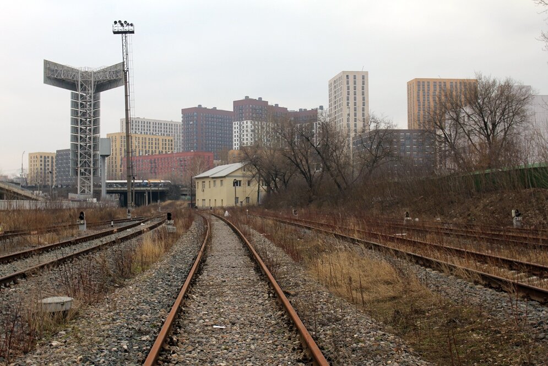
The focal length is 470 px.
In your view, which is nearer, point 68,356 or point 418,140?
point 68,356

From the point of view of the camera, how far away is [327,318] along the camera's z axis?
21.3ft

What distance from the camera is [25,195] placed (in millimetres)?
54562

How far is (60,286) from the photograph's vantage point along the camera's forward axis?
29.2 ft

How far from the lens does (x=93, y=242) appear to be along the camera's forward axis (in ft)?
61.8

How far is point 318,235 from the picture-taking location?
18.4 metres

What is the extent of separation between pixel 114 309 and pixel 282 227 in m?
17.9

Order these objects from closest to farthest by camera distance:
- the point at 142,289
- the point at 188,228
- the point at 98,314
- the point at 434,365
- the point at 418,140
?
the point at 434,365 → the point at 98,314 → the point at 142,289 → the point at 188,228 → the point at 418,140

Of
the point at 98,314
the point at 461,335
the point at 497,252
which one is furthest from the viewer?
the point at 497,252

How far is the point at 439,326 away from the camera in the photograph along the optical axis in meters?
6.04

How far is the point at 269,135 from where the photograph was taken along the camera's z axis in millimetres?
69562

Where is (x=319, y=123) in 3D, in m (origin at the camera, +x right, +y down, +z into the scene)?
(4.85, -6.34, 49.47)

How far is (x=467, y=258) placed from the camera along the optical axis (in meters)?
10.5

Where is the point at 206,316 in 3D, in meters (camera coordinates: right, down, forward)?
(-1.00, 1.98, 6.96)

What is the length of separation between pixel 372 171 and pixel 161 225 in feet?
82.5

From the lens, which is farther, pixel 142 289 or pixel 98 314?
pixel 142 289

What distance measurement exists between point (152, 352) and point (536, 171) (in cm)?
2272

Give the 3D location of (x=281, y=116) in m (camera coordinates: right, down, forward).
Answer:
(1.03, -8.96, 62.44)

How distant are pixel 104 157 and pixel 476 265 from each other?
73.5 meters

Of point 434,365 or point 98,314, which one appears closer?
point 434,365

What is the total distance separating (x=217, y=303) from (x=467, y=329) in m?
3.92

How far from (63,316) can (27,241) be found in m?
12.8

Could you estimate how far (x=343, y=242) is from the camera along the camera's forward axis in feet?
51.0
